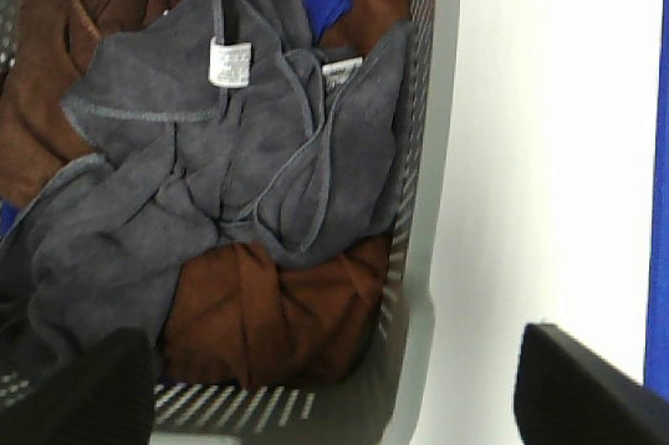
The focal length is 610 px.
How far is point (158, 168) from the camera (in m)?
0.378
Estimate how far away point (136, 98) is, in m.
0.368
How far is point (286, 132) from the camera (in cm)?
36.9
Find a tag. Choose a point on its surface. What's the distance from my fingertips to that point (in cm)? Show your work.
Where the fingertips would meet: pixel (333, 370), depth ≈ 12.1 cm
Tag: pixel (229, 61), depth ≈ 36.2 cm
Ahead = object depth − fingertip depth = 36.2 − 12.1 = 24.1 cm
Right of the fingertips ≈ -6.1 cm
Down from the fingertips ≈ -11.9 cm
Straight-line distance = √(ahead² + right² + down²) = √(24.1² + (-6.1)² + (-11.9)²) = 27.6 cm
